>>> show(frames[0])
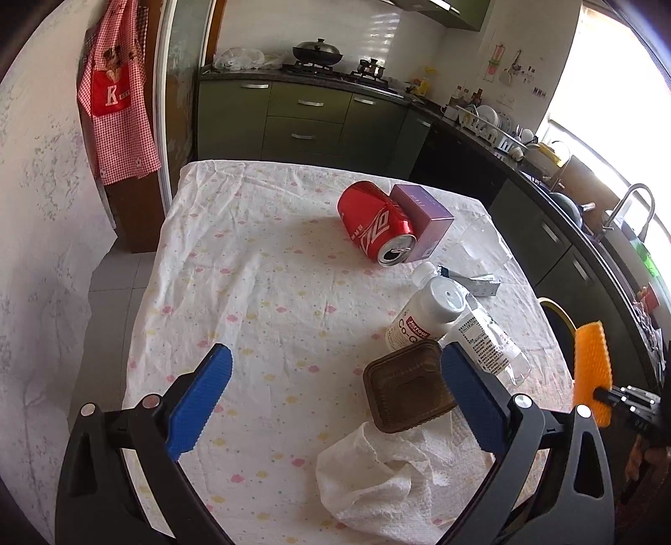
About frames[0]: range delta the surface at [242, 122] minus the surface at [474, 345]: 986 millimetres.
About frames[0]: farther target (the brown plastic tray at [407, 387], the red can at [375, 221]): The red can.
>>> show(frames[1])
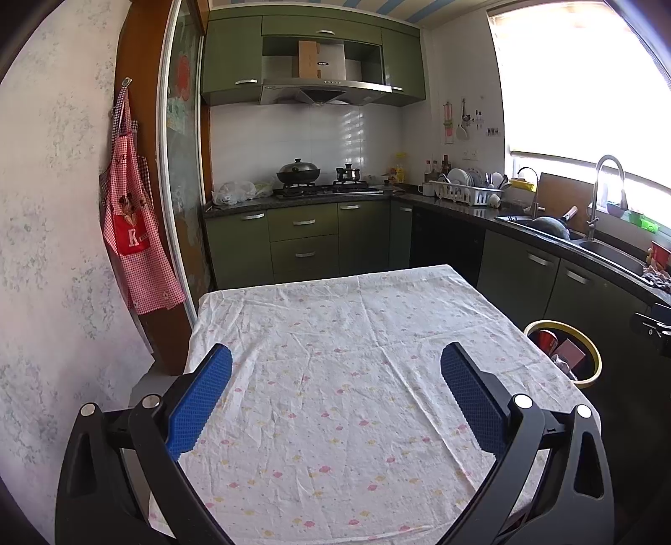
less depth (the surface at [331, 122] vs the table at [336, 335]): The table at [336, 335].
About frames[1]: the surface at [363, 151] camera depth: 2087 millimetres.
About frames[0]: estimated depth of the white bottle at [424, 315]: 199 millimetres.
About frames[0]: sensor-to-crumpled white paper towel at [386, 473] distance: 147 millimetres.
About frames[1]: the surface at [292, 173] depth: 1655 millimetres.
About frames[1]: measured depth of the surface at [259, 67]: 1283 millimetres.
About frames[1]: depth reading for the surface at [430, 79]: 1568 millimetres.
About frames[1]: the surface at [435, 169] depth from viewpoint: 1776 millimetres.
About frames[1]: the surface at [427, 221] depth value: 1397 millimetres.
